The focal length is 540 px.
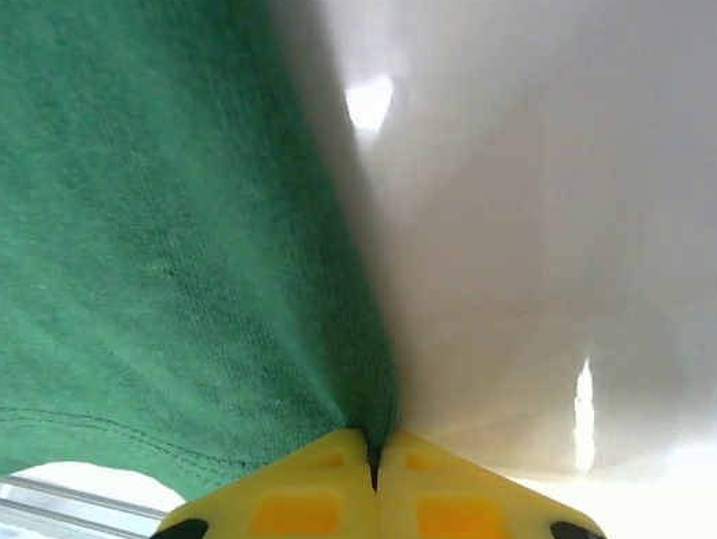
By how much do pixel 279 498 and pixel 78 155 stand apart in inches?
2.45

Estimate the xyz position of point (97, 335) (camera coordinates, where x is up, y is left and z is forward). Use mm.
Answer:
(-14, 56, 117)

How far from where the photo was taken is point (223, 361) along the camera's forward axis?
0.353ft

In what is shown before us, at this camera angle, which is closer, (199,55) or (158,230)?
(199,55)

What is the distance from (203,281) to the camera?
9.7 centimetres

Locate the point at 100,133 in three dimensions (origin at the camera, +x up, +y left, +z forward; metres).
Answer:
(0.021, 0.040, 0.084)

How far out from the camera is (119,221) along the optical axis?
9.4 centimetres

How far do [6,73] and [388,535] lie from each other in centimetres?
8.5

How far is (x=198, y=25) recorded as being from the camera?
68 mm

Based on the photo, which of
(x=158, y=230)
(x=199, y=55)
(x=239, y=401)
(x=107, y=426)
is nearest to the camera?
(x=199, y=55)

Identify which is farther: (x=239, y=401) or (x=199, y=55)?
(x=239, y=401)

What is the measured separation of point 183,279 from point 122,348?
0.031 meters

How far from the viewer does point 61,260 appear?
10.5 cm

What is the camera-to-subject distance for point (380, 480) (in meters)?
0.073

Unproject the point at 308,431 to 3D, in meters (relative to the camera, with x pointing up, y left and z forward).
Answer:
(-0.033, 0.010, 0.111)

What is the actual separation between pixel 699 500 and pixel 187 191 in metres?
0.100

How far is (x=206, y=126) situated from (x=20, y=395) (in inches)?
4.55

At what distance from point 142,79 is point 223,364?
56mm

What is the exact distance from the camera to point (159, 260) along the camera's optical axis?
9.7cm

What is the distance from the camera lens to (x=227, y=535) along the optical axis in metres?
0.061

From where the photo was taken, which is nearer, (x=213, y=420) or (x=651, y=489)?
(x=651, y=489)

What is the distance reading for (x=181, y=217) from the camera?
90 mm

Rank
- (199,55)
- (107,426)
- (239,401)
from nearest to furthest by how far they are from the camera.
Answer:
(199,55) < (239,401) < (107,426)
